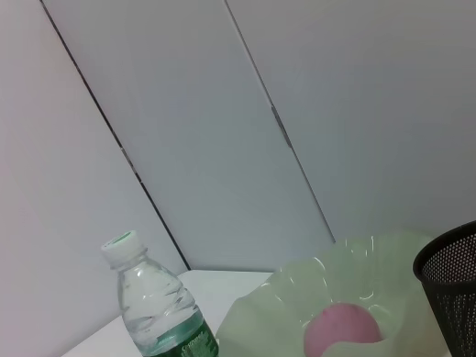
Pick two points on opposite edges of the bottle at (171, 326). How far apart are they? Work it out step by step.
True size ≈ 5.8 cm
Opposite edges: (137, 346), (200, 311)
Apparent size = √((200 − 137)² + (346 − 311)²) = 72 px
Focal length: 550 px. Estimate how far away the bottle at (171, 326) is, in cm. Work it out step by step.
Distance = focal length × true size ÷ apparent size = 550 × 5.8 ÷ 72 = 44.3 cm
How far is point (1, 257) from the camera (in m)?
0.774
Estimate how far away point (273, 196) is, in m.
0.666
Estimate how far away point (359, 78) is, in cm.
48.5
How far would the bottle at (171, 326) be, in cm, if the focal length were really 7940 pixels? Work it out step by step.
Distance = focal length × true size ÷ apparent size = 7940 × 5.8 ÷ 72 = 639.6 cm
